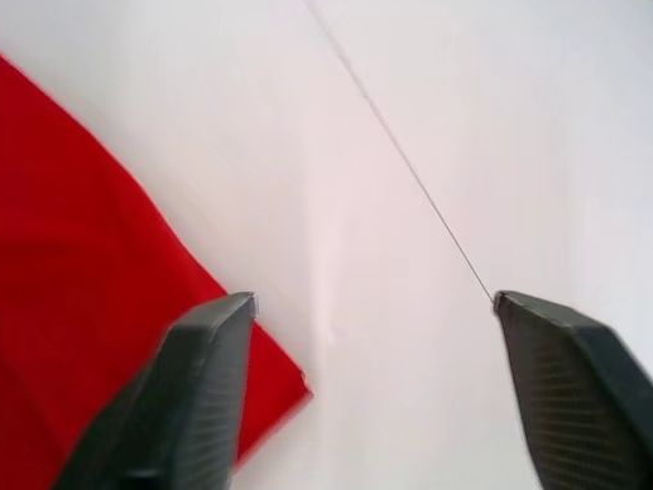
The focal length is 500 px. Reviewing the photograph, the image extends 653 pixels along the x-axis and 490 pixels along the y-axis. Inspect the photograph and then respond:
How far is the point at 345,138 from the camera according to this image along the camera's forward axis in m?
0.196

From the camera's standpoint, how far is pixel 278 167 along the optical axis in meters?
0.180

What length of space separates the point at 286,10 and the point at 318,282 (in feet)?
0.380

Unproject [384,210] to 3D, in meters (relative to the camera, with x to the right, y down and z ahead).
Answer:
(0.023, -0.013, 0.192)

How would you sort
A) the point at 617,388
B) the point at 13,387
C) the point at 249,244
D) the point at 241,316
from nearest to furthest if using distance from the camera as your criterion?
1. the point at 617,388
2. the point at 241,316
3. the point at 13,387
4. the point at 249,244

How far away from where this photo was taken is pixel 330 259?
17.5 centimetres

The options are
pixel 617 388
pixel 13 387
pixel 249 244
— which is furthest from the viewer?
pixel 249 244

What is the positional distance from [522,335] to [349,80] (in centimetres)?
14.9

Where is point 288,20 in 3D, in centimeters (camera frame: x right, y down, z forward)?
(-1.5, -9.2, 20.4)

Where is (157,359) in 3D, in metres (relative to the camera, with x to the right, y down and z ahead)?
(-0.024, 0.016, 0.070)

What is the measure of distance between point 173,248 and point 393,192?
0.089m

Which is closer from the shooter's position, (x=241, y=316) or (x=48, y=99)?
(x=241, y=316)

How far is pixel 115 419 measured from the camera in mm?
62

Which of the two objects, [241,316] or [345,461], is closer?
[241,316]

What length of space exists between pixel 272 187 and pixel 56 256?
7.1 cm

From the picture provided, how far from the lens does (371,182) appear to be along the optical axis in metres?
0.194

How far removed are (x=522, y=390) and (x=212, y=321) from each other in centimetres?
5.7

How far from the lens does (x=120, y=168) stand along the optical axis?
148mm

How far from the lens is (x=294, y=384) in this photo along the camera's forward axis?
149mm

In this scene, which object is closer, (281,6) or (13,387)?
(13,387)

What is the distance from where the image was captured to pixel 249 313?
96mm

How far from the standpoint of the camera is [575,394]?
0.227 ft

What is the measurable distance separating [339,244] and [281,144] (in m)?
0.043
